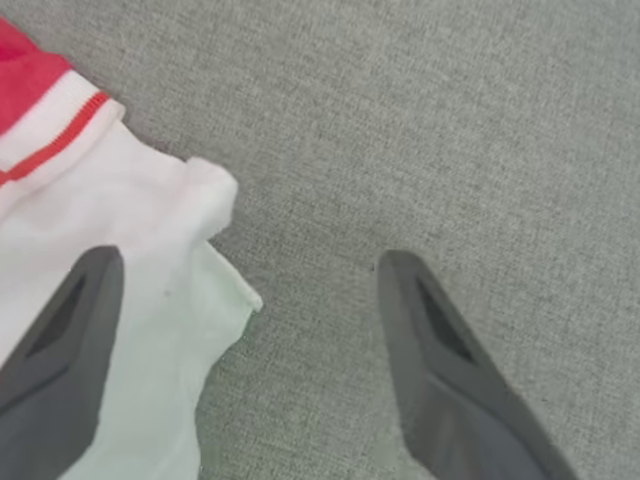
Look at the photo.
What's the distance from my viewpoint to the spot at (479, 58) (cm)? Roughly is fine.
Around 22 cm
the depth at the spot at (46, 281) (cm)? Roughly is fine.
Around 14 cm
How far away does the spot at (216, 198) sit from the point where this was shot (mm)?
Around 156 mm
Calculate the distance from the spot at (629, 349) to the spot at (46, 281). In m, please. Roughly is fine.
Around 0.17 m
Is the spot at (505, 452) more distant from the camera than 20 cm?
No
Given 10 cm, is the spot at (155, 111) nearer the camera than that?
No
